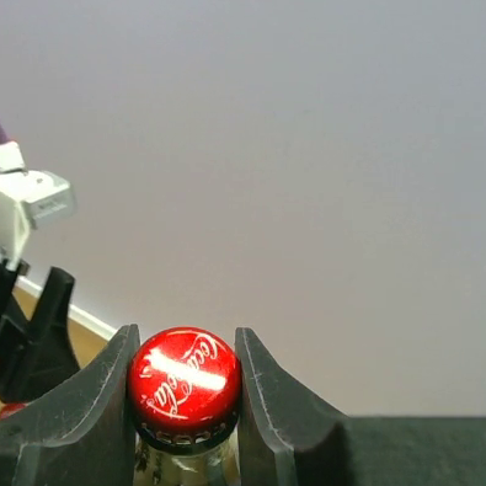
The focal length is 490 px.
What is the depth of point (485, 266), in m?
0.59
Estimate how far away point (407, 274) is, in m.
0.63
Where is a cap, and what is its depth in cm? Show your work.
Pixel: (163, 388)
Opposite edges: (128, 390), (240, 390)
Size in pixels = 240 - 128 = 112 px
Actual size: about 2.2 cm
Depth = focal length * actual size / size in pixels = 490 * 2.2 / 112 = 9.6 cm
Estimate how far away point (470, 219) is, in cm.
56.7
